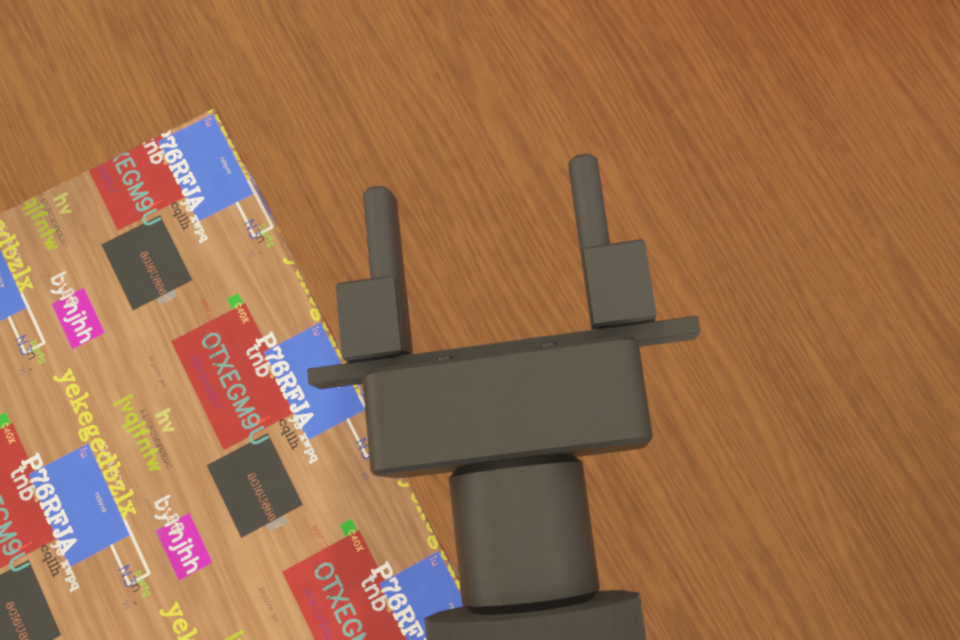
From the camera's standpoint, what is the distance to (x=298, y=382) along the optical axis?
58.0 centimetres

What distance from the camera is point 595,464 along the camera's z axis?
4.769 feet

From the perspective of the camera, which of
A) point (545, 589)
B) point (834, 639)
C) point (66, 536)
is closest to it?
point (545, 589)

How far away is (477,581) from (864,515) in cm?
131.7

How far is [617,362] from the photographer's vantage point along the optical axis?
288 millimetres

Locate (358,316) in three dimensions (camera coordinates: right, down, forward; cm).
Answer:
(-4.1, -0.1, 31.3)

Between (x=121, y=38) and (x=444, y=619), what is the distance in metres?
1.554

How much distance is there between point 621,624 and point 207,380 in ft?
1.233

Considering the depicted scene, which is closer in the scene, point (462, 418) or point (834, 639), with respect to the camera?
point (462, 418)

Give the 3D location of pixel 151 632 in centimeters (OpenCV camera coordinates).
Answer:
(-19.6, 18.6, 55.1)

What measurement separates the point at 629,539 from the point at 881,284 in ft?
1.922

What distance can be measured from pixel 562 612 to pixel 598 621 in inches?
0.43

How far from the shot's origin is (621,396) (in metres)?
0.286

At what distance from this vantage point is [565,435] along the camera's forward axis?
0.938 ft

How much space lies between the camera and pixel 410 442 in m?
0.291

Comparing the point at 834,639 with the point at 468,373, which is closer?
the point at 468,373

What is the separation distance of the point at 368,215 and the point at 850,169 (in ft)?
4.618

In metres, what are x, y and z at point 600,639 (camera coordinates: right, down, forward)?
(0.035, 0.093, 0.269)

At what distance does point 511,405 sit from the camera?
11.40 inches

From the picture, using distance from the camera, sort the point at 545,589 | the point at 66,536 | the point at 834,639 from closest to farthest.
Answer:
the point at 545,589
the point at 66,536
the point at 834,639

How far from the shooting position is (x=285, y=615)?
1.814 ft

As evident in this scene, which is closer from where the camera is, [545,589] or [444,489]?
[545,589]

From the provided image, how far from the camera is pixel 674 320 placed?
305 millimetres
